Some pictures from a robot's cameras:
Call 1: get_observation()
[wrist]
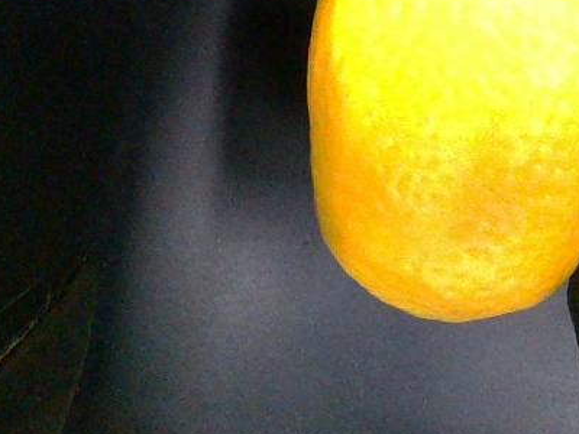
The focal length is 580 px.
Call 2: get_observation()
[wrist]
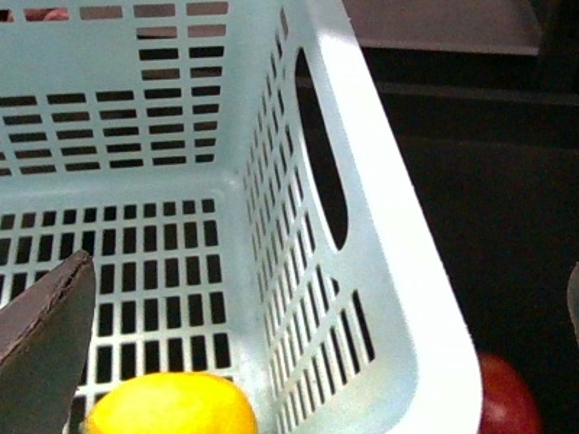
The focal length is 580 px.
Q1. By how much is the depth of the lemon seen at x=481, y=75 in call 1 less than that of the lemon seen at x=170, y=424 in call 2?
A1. 177 millimeters

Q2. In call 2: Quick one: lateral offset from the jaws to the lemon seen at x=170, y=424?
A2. 59 millimeters to the left

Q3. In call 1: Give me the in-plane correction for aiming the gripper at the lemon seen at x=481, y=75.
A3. 20 millimeters to the right; 38 millimeters up

